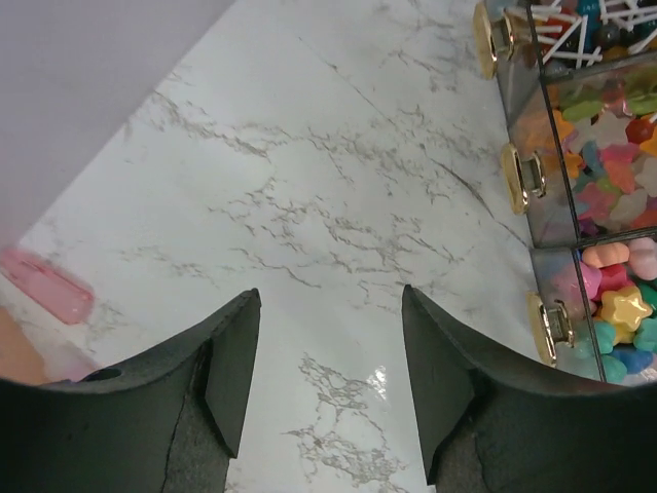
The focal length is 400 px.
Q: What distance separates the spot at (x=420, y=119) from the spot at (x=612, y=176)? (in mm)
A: Roughly 115 millimetres.
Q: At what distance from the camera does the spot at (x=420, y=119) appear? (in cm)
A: Roughly 26.1 centimetres.
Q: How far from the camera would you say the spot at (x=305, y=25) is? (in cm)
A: Roughly 28.0 centimetres.
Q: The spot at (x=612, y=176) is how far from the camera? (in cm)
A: Roughly 22.0 centimetres.
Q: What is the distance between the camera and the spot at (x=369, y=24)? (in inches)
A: Roughly 10.7 inches.
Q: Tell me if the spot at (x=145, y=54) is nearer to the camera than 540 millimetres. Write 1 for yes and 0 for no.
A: 1
